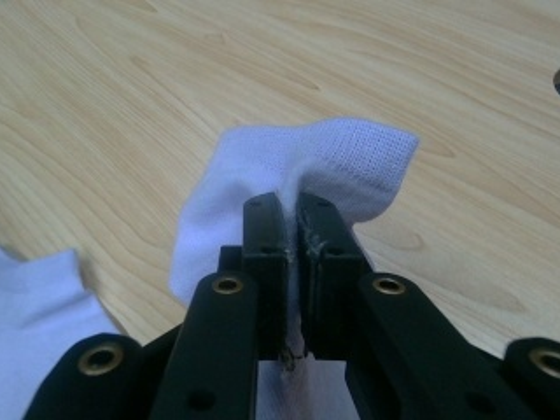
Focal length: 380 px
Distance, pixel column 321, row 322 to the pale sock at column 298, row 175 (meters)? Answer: about 0.036m
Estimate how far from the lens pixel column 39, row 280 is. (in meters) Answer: about 0.187m
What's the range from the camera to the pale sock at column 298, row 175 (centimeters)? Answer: about 9.6cm
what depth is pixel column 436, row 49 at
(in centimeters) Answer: about 28.4cm
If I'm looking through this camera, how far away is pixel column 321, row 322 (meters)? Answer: about 0.080m
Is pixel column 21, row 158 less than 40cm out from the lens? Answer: yep
